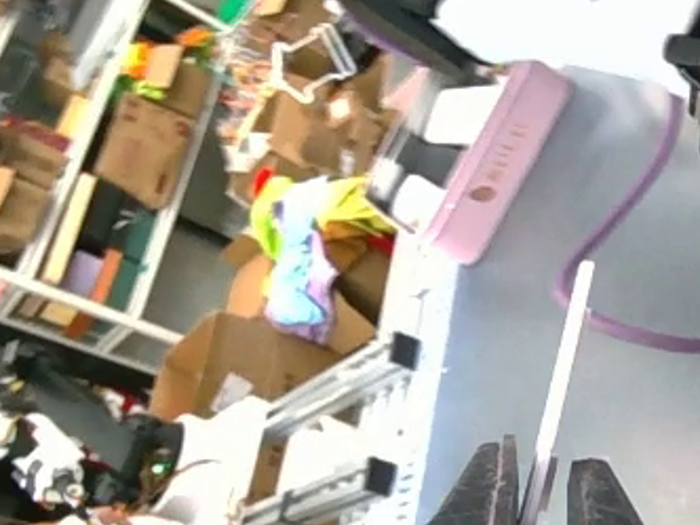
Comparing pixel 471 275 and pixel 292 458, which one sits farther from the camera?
pixel 292 458

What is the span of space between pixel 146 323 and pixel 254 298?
0.83 meters

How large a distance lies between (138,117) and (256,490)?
11.078ft

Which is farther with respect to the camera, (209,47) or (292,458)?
(209,47)

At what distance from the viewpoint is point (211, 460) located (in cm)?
97.3

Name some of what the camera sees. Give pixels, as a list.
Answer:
- thin white strip [559, 372]

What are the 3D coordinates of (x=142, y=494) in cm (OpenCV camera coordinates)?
(-20.9, 24.2, 99.4)

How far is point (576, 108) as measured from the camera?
74.6cm

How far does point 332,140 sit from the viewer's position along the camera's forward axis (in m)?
3.67

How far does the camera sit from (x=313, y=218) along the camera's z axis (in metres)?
2.95

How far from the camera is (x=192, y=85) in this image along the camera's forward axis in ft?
14.24

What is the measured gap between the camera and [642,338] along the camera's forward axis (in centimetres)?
54.4

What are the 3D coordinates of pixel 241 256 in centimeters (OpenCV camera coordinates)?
(-37.5, -1.5, 354.0)

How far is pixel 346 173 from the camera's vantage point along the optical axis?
3.62 metres

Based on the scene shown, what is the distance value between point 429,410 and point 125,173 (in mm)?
3468

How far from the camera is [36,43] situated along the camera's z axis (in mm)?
4194

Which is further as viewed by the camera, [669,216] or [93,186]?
[93,186]

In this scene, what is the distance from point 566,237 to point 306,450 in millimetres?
379
